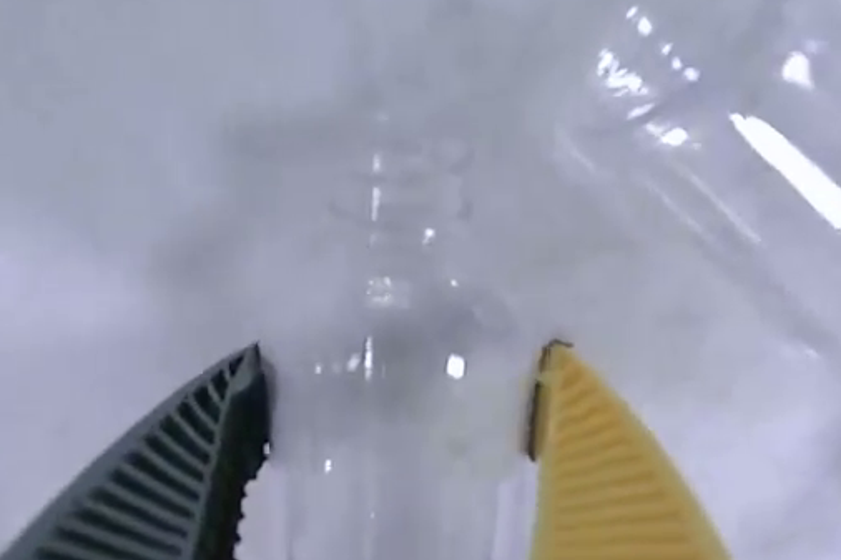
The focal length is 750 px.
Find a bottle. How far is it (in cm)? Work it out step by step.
Pixel: (399, 402)
Edges: (282, 365), (518, 378)
Apparent size = sqrt((518 - 282)**2 + (378 - 365)**2) = 236 px
Physical size ~ 4.4 cm
Depth = focal length * physical size / apparent size = 750 * 4.4 / 236 = 14.0 cm
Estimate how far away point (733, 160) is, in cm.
13.6
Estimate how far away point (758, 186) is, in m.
0.138
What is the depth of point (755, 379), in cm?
15.2
